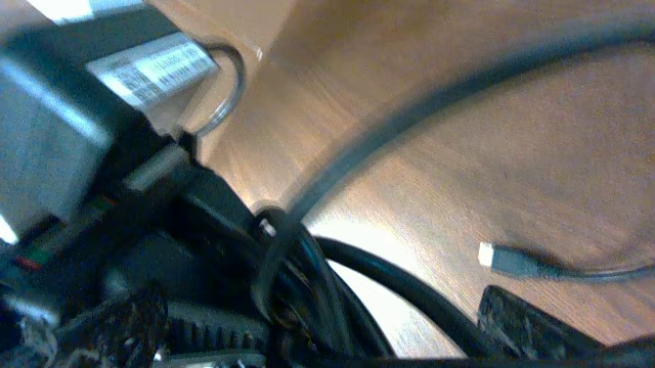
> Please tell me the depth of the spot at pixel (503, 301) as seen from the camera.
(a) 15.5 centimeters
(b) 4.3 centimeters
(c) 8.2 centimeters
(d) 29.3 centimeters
(c) 8.2 centimeters
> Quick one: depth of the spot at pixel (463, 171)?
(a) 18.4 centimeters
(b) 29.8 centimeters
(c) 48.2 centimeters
(b) 29.8 centimeters
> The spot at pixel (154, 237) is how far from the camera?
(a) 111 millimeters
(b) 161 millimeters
(a) 111 millimeters
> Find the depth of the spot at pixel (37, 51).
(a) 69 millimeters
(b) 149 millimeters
(a) 69 millimeters
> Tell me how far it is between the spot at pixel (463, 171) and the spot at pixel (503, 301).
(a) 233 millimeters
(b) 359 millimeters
(a) 233 millimeters
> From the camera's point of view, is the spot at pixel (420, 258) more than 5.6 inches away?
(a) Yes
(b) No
(a) Yes
